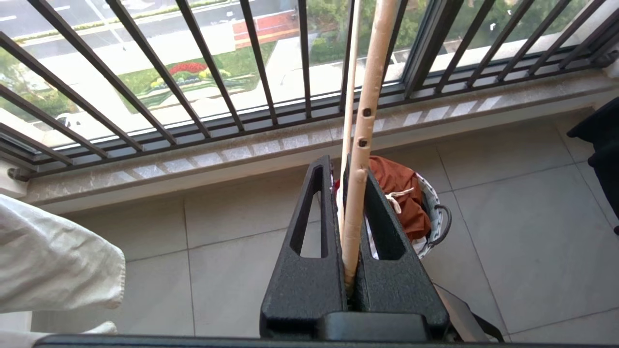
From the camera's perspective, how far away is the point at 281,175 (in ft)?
4.734

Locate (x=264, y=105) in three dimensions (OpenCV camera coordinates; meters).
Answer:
(-0.157, -0.266, 1.122)

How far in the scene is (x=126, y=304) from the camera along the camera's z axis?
1303 millimetres

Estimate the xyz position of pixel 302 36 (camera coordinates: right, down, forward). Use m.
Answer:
(-0.013, -0.370, 0.806)

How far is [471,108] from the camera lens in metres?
1.236

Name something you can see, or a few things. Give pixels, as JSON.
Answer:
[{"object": "cream rod", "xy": [361, 144]}]

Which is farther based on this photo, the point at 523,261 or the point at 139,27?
the point at 523,261

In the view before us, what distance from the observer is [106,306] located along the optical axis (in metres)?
0.841

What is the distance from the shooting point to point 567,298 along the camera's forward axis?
1.266 metres

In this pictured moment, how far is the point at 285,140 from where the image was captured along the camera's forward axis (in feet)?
3.995

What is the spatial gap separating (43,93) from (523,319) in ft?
5.921

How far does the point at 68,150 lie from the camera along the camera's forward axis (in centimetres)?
113.2

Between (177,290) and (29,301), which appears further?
(177,290)

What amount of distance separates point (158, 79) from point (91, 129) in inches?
14.59

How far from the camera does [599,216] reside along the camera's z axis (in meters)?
1.354

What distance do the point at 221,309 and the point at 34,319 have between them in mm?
757

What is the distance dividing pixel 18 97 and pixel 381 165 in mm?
995
